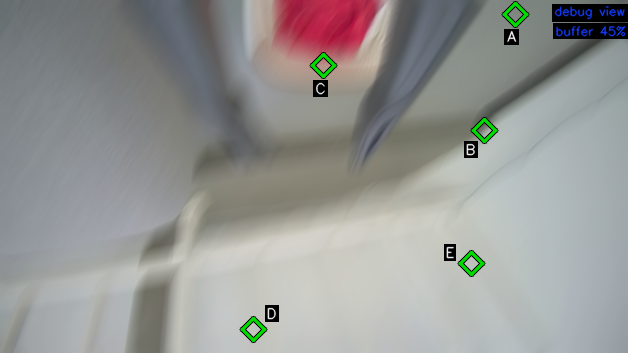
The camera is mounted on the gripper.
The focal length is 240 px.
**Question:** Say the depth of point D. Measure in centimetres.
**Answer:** 77.2

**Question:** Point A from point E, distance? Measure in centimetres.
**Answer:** 69.7

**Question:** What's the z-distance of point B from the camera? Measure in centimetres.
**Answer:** 84.3

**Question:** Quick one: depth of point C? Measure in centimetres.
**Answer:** 48.1

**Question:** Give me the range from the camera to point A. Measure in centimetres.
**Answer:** 59.9

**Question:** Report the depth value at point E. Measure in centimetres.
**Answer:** 71.2

